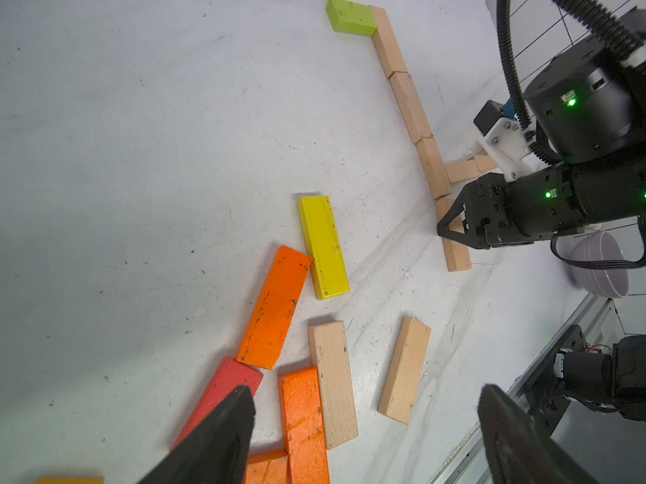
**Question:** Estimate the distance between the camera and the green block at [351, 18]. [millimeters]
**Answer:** The green block at [351, 18] sits 329 millimetres from the camera.

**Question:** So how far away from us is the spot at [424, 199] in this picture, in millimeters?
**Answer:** In camera coordinates, the spot at [424, 199] has a depth of 336 millimetres.

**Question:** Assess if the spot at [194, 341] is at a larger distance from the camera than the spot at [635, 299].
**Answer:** No.

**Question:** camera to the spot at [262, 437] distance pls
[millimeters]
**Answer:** The spot at [262, 437] sits 210 millimetres from the camera.

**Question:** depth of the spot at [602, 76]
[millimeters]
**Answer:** The image puts the spot at [602, 76] at a depth of 137 millimetres.

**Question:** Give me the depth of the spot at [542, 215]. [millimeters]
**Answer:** The scene depth at the spot at [542, 215] is 219 millimetres.

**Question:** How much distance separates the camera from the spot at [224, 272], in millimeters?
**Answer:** The estimated depth of the spot at [224, 272] from the camera is 226 millimetres.

